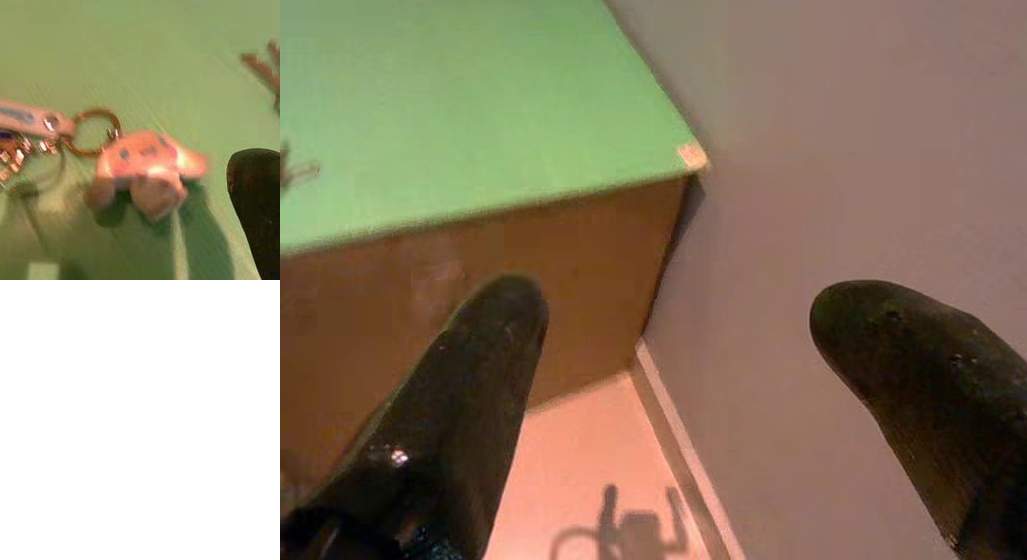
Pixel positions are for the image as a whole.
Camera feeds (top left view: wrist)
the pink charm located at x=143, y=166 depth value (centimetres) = 13.7
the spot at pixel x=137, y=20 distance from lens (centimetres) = 19.8
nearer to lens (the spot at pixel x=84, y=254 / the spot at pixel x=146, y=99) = spot at pixel x=84, y=254
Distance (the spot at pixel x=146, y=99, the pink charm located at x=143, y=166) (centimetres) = 4.8
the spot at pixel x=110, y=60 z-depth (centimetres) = 18.6
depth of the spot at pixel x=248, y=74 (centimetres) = 18.4
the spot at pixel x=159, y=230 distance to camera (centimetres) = 14.7
